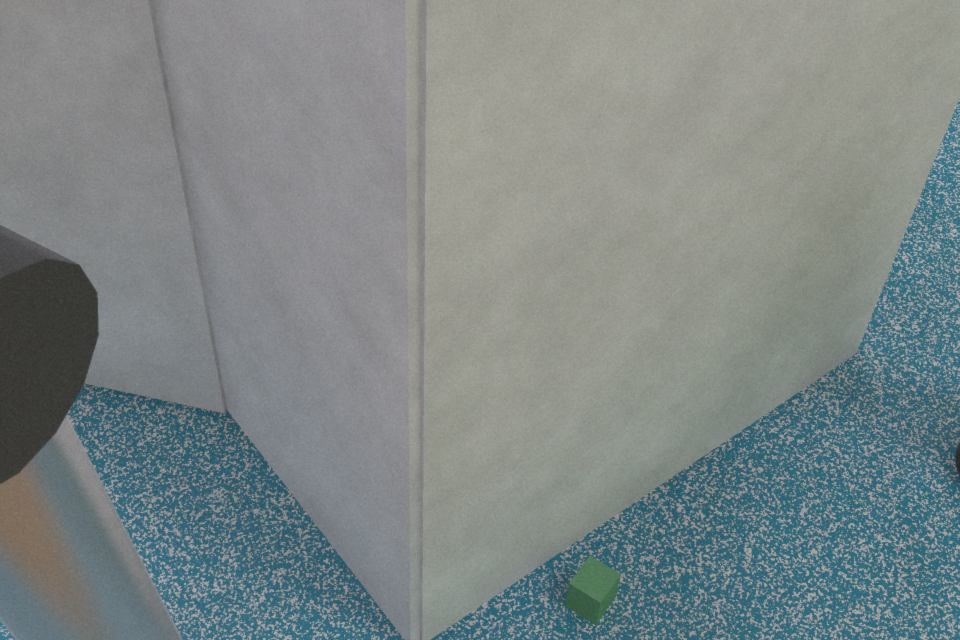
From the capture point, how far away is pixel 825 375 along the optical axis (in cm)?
115.4

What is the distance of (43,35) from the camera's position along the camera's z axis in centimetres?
83.1

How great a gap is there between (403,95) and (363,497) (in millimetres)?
389

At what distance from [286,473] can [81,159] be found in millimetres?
281

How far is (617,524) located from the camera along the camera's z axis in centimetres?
106.3

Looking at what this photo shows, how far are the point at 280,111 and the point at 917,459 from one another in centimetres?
62.6

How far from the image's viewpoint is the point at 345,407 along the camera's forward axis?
0.86m

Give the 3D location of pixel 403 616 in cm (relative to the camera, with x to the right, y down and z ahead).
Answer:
(-5.2, 20.2, 97.3)

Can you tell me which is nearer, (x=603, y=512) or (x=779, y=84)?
(x=779, y=84)

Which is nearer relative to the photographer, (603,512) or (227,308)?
(227,308)

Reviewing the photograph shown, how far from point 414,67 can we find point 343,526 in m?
0.48

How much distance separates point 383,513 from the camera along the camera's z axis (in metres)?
0.90

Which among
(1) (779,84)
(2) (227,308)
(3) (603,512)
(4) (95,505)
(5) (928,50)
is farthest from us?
(3) (603,512)

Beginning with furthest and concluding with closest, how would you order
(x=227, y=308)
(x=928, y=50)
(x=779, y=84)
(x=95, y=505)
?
(x=227, y=308) > (x=928, y=50) > (x=779, y=84) > (x=95, y=505)

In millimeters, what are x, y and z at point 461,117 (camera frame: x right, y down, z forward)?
(-8, -87, 616)

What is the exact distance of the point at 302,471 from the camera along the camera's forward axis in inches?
39.87

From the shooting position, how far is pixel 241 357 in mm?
1003

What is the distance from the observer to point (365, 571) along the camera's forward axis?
1000 mm

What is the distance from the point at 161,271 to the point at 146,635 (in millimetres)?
411

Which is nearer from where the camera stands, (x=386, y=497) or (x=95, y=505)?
(x=95, y=505)

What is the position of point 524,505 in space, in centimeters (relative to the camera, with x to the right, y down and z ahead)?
(2.9, 12.3, 94.6)

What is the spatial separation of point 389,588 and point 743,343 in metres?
0.30

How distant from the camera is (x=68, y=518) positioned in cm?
51.2
